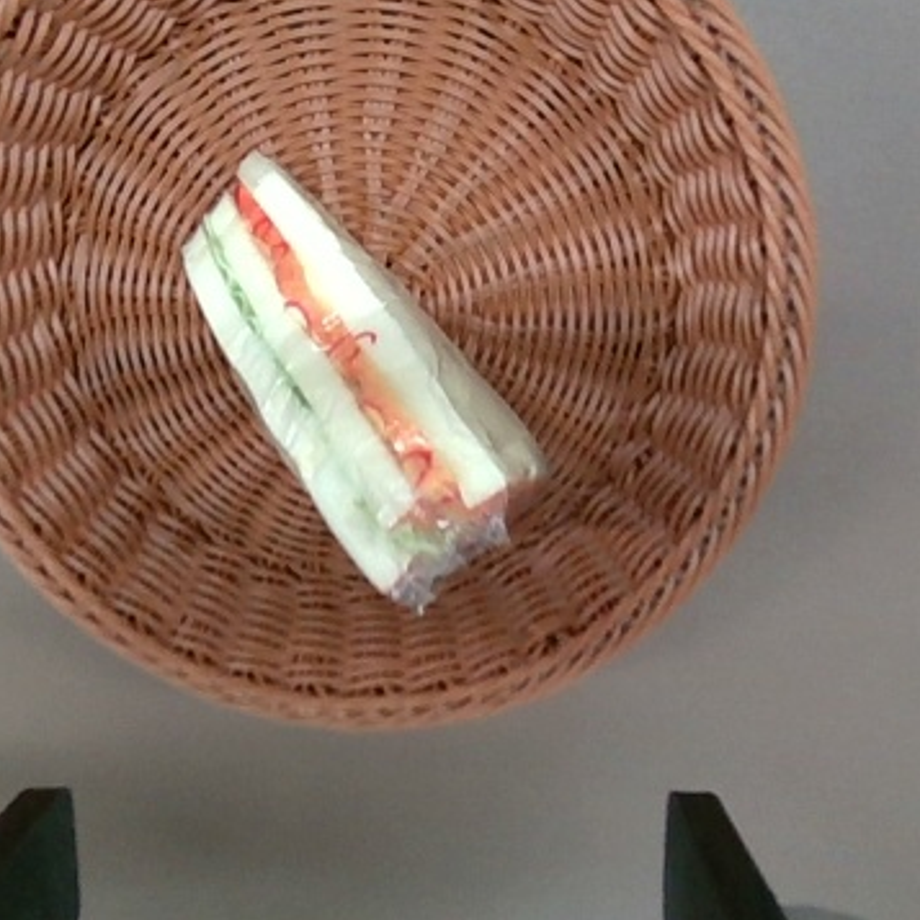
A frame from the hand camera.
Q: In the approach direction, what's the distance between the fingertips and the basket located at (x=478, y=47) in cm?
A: Around 19.4 centimetres.
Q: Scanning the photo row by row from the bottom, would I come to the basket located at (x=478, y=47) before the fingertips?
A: No.
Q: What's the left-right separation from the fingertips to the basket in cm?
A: Right: 2.2 centimetres.
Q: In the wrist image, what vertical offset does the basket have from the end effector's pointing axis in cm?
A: Up: 16.6 centimetres.
